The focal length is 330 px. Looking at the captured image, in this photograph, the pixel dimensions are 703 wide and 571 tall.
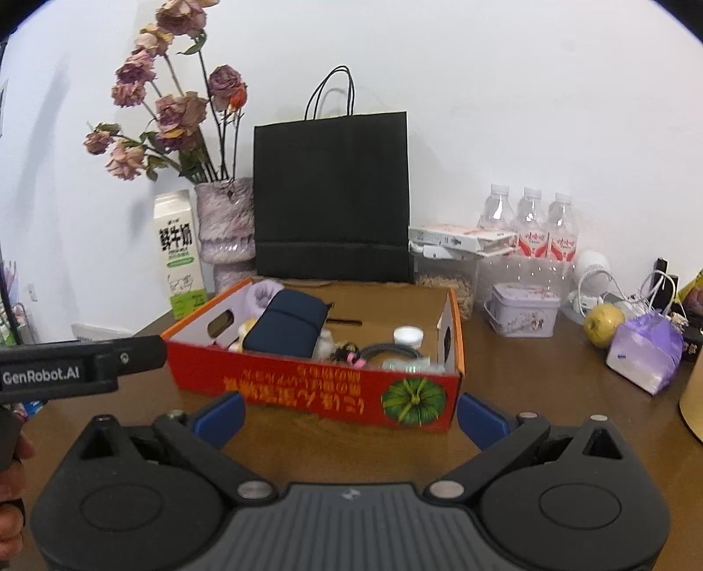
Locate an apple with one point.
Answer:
(609,325)

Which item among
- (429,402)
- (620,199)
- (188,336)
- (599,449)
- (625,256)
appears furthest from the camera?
(625,256)

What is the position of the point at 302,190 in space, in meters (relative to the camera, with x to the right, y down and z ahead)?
(-0.078, -0.198, 0.479)

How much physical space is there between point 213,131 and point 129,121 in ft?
1.07

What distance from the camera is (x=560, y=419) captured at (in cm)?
29.2

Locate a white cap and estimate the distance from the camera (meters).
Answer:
(407,336), 0.447 meters

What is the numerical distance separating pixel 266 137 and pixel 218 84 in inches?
4.97

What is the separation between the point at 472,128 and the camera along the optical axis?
47.4 centimetres

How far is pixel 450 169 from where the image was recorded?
0.52 metres

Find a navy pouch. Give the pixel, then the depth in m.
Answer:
(286,330), 0.352 m

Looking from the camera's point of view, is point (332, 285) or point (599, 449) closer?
point (599, 449)

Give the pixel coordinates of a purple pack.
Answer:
(646, 356)

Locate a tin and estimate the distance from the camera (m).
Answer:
[523, 310], 0.450 m

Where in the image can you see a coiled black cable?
(387, 347)

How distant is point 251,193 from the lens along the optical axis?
20.56 inches

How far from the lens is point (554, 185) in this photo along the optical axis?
1.568 ft

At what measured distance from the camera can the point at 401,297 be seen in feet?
1.59

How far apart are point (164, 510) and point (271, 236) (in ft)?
1.69

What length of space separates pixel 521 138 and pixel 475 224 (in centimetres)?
18.9

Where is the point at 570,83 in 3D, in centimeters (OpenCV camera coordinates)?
(40.1, -43.1, 38.1)

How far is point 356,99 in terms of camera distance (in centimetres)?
49.5

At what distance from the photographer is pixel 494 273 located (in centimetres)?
52.5

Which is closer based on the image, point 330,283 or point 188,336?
point 188,336
